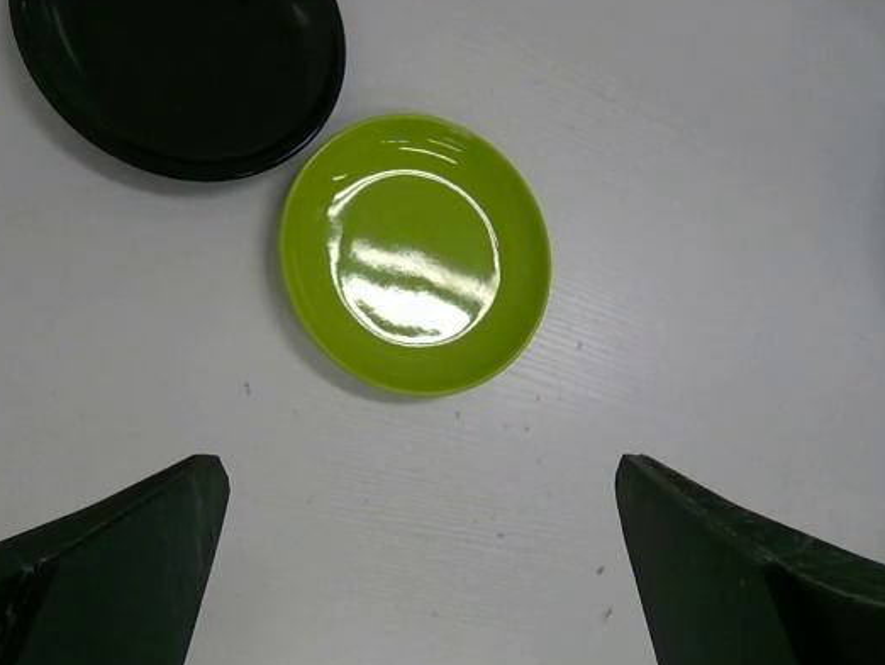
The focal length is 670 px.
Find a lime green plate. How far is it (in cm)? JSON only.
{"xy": [414, 251], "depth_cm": 36.2}
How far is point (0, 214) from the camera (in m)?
0.299
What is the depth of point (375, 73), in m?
0.362
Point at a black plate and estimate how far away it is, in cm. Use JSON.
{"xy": [177, 63], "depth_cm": 32.1}
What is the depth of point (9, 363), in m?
0.298
